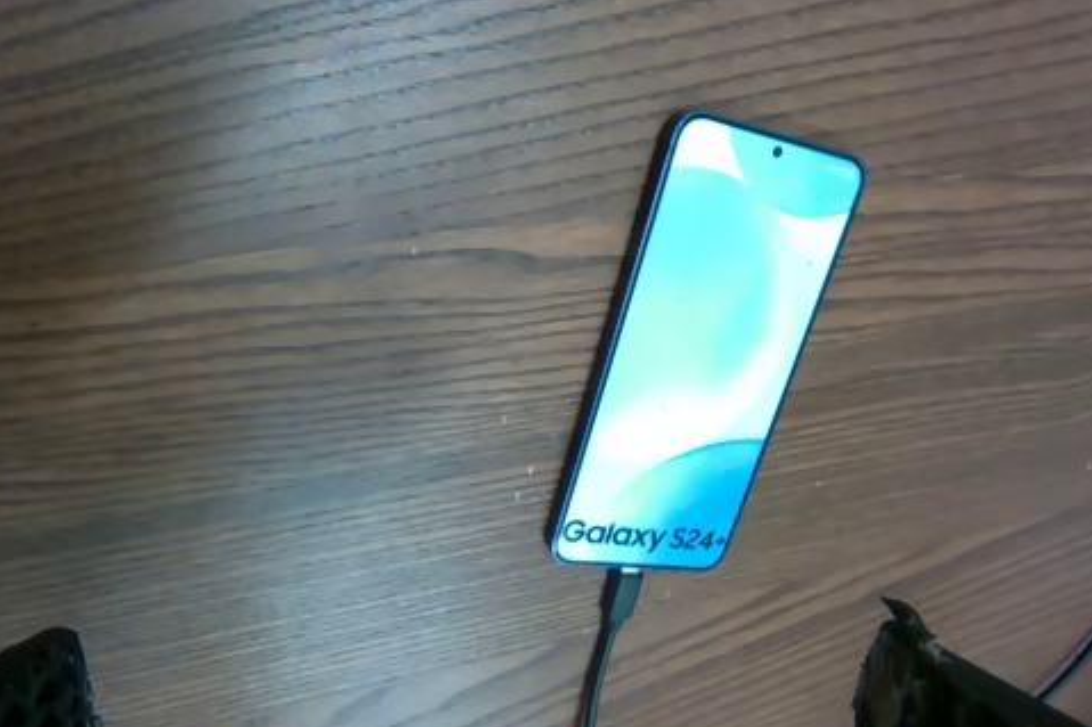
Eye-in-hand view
From this vantage point, how far off is the phone?
That's 23.6 centimeters.

what length is the phone
close to 15.5 centimeters

